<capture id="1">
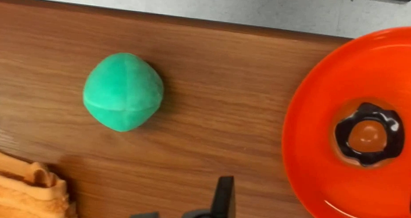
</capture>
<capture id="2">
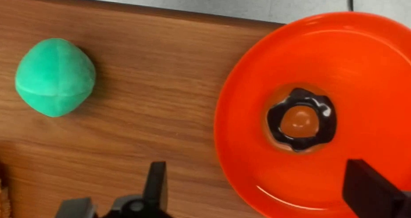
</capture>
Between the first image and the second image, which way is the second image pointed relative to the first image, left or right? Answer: right
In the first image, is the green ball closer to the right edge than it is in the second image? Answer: yes
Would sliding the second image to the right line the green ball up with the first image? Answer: yes
